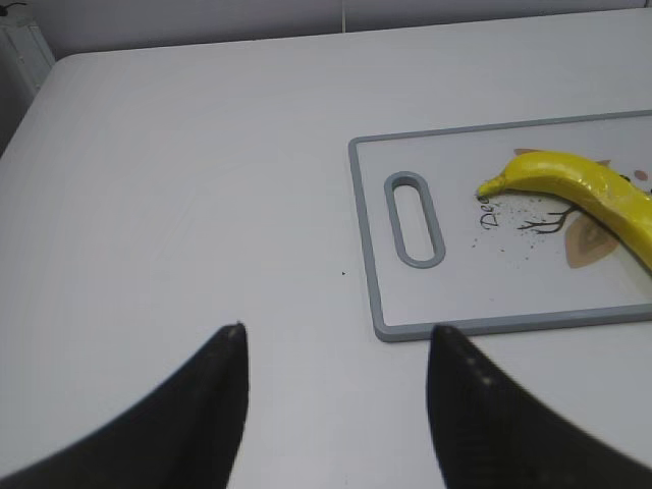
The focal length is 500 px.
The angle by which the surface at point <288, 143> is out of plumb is 90 deg.
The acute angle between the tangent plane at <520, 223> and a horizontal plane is 1 deg.
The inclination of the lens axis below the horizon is 51 deg.
